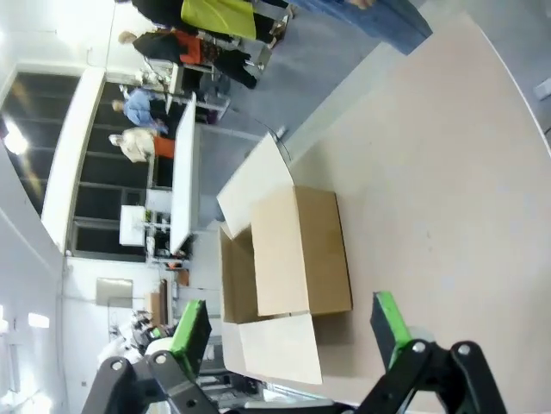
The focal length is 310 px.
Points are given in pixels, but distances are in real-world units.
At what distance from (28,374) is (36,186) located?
3.10 meters

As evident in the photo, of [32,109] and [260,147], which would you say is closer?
[260,147]

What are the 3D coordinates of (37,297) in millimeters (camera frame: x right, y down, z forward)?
(-3344, 1170, 3353)

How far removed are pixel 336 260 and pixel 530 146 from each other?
0.39m

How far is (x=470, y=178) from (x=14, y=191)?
13.005 ft

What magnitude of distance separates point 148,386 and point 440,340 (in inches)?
17.06

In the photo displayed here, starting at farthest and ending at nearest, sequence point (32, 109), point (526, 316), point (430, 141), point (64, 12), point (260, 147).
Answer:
point (32, 109) → point (64, 12) → point (260, 147) → point (430, 141) → point (526, 316)

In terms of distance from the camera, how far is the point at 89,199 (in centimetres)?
492.9

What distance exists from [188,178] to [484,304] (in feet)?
6.50

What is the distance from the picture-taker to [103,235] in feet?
16.69

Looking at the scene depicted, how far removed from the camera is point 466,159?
38.4 cm

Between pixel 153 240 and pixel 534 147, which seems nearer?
pixel 534 147

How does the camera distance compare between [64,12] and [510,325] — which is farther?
[64,12]

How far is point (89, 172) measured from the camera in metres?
4.88

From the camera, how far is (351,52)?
2.00 m

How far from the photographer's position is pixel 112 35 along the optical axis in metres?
3.77

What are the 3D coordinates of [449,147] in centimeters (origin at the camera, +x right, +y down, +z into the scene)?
(26.1, -9.9, 40.9)

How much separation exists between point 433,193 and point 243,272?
569 millimetres

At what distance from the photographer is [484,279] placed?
0.34 m

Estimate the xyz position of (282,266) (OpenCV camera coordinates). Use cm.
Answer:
(1.3, 9.7, 57.0)

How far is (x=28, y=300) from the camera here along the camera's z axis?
3.03 meters

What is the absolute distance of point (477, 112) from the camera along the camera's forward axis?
36.5 centimetres

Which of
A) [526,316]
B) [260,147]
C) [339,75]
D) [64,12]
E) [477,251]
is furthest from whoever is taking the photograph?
[64,12]
